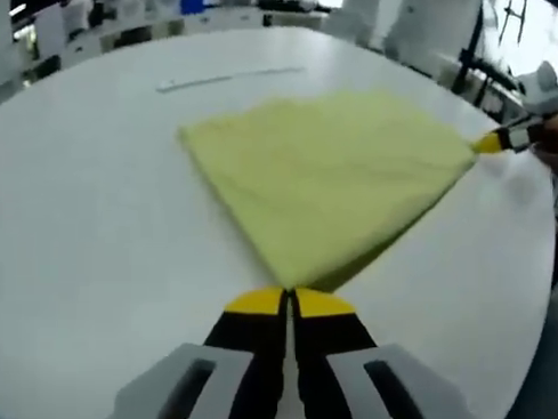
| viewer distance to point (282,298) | 10 cm |
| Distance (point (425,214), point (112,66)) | 73 cm |
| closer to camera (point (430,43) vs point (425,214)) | point (425,214) |
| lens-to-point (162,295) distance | 13 cm |
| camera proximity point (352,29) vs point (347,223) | point (347,223) |
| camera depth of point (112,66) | 44 cm |
